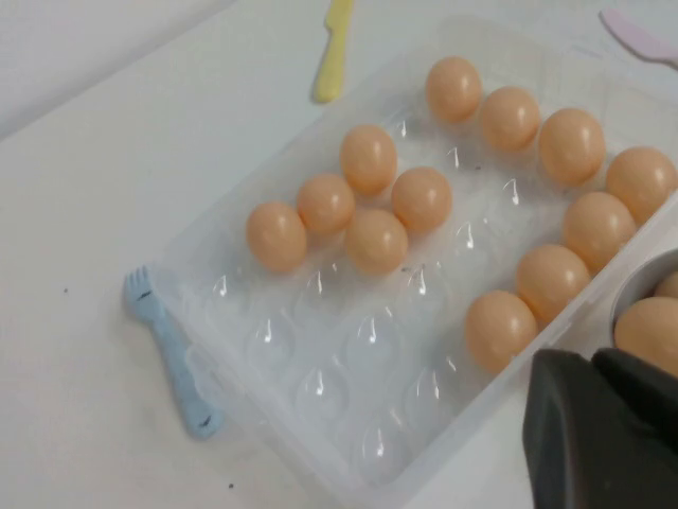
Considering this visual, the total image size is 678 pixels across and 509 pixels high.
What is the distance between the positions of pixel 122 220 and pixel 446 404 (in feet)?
1.062

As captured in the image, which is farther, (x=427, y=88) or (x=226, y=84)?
(x=226, y=84)

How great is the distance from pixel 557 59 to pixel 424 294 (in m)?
0.209

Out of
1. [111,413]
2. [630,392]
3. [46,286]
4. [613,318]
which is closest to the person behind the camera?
[630,392]

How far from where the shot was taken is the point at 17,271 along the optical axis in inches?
21.71

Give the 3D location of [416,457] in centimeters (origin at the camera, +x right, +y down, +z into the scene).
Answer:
(4.5, 11.7, 38.6)

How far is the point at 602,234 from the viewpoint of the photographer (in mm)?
392

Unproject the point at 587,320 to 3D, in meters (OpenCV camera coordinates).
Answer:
(0.147, 0.036, 0.388)

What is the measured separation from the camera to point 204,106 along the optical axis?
61.8cm

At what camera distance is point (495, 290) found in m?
0.432

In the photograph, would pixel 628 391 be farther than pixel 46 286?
No

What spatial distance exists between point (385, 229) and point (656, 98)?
217 millimetres

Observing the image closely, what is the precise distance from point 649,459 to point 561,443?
0.071 ft

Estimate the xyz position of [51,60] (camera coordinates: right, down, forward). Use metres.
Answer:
(-0.288, -0.199, 0.647)

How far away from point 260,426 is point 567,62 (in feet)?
1.129

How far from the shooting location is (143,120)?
2.052 feet

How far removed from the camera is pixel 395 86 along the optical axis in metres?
0.559

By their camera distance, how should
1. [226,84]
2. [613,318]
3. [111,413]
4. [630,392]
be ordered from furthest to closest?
[226,84], [111,413], [613,318], [630,392]

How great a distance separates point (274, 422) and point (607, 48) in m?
0.410

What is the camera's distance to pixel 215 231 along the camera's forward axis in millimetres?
508

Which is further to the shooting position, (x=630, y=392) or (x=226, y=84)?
(x=226, y=84)

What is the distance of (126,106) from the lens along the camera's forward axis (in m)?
0.644

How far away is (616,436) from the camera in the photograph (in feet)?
0.266
